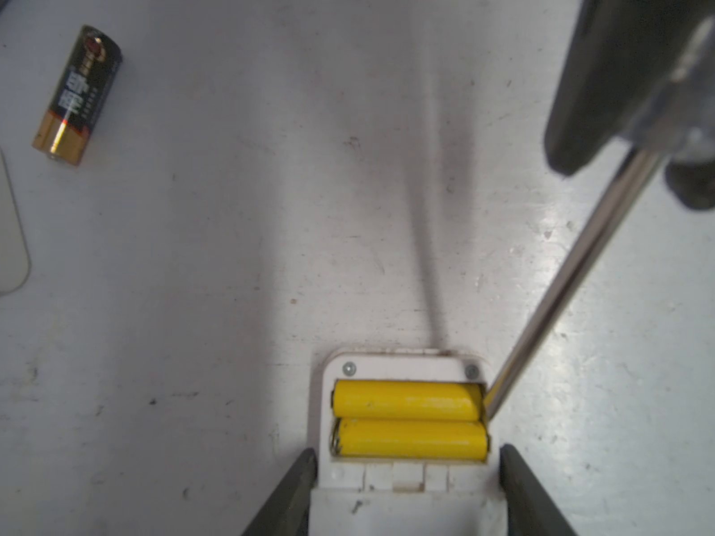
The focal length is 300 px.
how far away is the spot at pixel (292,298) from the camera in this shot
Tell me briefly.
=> 103 millimeters or so.
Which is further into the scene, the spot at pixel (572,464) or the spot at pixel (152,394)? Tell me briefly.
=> The spot at pixel (152,394) is more distant.
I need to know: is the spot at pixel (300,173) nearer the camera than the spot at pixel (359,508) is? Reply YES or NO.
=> NO
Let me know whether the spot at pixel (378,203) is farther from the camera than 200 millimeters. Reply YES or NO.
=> NO
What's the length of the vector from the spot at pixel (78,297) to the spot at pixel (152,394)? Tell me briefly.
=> roughly 41 millimeters
